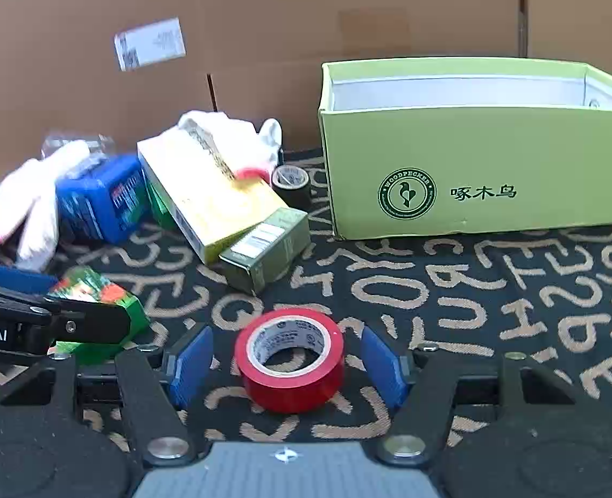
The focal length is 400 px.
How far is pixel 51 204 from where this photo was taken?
0.26 m

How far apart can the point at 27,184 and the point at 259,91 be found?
0.822 ft

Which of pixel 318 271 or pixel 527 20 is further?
pixel 527 20

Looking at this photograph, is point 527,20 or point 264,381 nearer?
point 264,381

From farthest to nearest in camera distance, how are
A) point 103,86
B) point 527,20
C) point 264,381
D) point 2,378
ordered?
point 103,86, point 527,20, point 2,378, point 264,381

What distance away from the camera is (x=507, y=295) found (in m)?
0.20

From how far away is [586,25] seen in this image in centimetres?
31.0

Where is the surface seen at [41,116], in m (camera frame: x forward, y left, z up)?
(0.411, 0.337, 0.168)

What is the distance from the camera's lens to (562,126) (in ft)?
0.67

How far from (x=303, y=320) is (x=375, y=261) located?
0.295 ft

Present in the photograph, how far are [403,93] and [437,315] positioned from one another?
23.7 cm

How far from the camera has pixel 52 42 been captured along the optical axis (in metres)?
0.36

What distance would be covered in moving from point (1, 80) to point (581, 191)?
637 mm

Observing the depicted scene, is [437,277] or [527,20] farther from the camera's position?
[527,20]

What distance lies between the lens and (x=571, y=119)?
0.654 feet

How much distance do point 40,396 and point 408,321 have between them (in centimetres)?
17.0

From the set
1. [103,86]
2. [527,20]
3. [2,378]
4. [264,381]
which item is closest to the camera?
[264,381]

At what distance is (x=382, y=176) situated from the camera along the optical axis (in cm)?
23.5

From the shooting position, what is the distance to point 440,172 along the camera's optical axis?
0.23 m

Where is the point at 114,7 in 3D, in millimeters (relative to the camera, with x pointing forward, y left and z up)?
(337, 204, 258)

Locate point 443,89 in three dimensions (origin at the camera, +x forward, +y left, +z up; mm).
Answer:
(345, -133, 150)

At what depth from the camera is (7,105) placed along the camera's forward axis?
1.317 ft

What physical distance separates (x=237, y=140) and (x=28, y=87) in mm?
323
